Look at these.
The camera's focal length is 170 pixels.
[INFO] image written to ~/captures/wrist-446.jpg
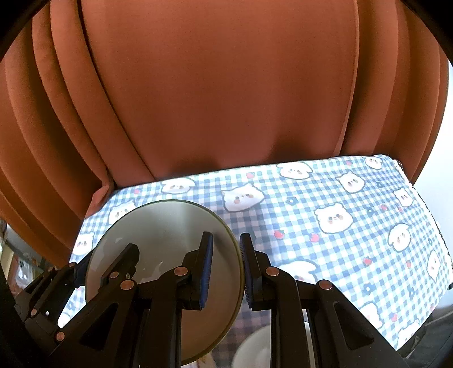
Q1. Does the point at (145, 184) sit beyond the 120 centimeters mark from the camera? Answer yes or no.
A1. no

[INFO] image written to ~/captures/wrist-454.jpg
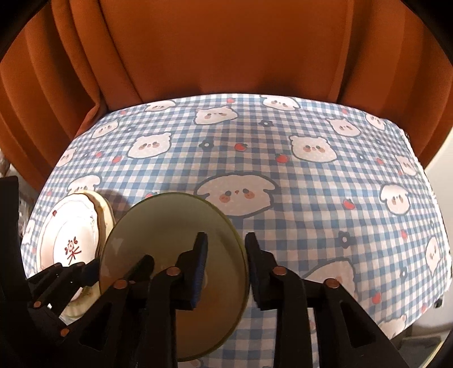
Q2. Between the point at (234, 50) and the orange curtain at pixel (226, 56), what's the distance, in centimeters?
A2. About 2.8 centimeters.

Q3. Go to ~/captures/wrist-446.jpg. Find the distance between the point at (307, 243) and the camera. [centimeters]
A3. 32.0 centimeters or so.

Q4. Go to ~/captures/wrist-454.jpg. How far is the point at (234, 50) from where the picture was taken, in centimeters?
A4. Approximately 32.0 centimeters.

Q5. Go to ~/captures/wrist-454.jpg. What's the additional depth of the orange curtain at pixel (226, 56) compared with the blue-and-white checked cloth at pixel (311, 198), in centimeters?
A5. Approximately 9.2 centimeters.

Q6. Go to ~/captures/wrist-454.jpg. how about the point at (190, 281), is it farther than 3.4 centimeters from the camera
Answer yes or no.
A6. yes

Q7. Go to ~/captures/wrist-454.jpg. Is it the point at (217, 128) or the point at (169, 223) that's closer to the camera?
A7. The point at (169, 223), it seems.

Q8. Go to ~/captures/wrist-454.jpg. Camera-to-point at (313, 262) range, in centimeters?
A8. The depth is 19.4 centimeters.

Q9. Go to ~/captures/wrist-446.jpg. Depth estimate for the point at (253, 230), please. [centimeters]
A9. Approximately 35.8 centimeters.

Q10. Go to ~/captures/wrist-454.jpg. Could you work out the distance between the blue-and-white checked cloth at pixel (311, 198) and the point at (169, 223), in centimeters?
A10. I get 20.9 centimeters.

